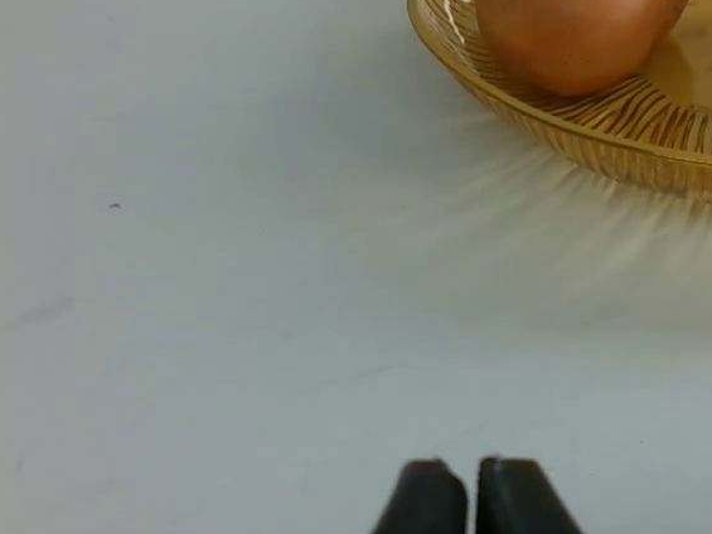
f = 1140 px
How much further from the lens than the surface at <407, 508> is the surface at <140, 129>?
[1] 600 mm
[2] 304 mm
[2]

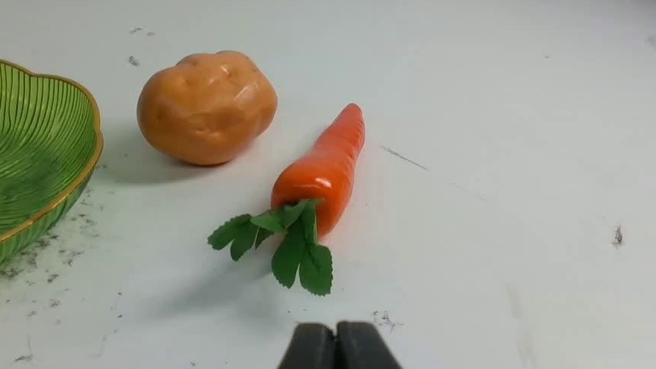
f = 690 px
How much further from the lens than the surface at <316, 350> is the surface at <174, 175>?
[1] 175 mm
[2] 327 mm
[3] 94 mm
[2]

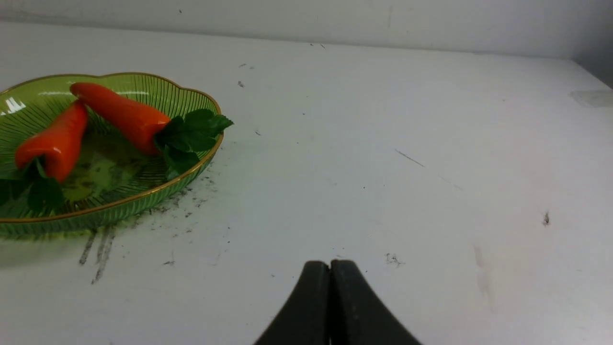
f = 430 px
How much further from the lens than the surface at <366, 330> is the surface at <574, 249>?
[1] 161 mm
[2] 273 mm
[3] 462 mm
[2]

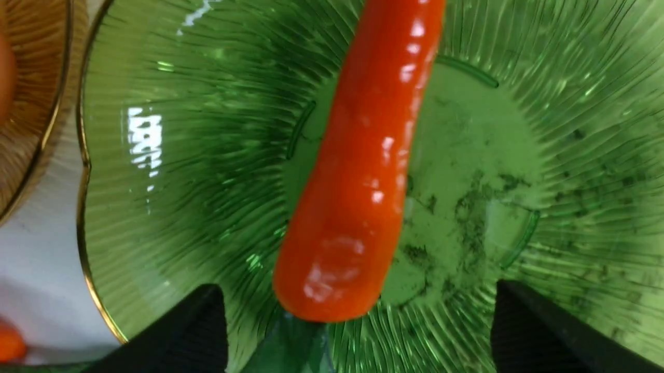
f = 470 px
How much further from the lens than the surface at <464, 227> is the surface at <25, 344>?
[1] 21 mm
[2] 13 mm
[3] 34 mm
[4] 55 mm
[4]

